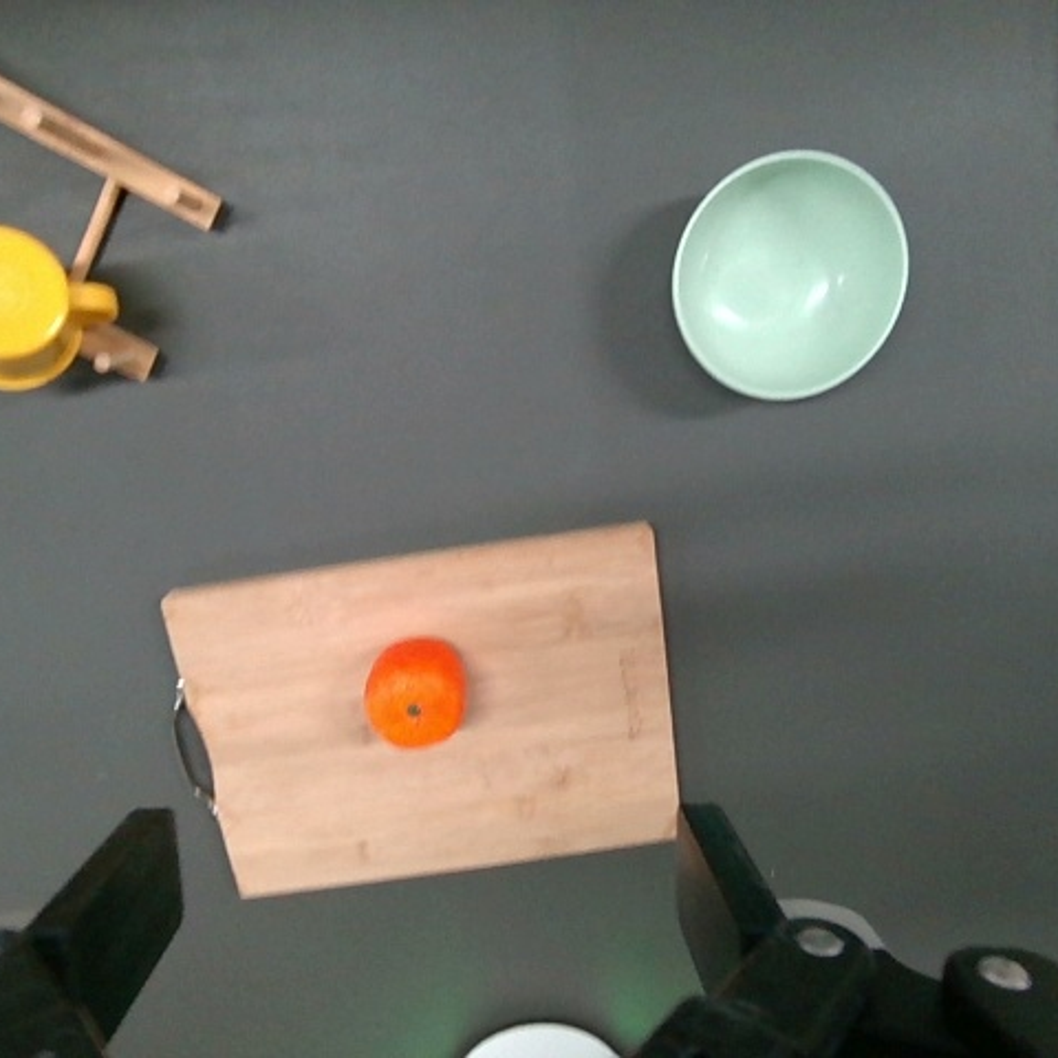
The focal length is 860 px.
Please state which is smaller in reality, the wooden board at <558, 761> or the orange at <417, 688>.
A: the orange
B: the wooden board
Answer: A
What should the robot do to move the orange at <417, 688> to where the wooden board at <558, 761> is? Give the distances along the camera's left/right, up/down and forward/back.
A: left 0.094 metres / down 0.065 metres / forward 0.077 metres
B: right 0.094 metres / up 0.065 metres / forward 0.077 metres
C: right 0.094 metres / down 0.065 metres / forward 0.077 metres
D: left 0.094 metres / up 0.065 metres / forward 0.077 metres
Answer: C
